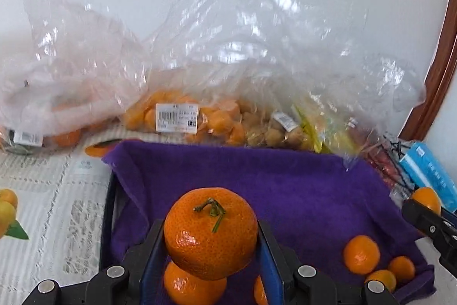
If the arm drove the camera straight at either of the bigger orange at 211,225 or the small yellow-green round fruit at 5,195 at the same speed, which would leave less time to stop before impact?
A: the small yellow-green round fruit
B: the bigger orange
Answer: B
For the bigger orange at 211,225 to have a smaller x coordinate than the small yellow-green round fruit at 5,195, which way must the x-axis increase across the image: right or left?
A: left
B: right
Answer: A
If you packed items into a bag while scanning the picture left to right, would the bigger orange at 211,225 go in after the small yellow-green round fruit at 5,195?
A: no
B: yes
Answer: B
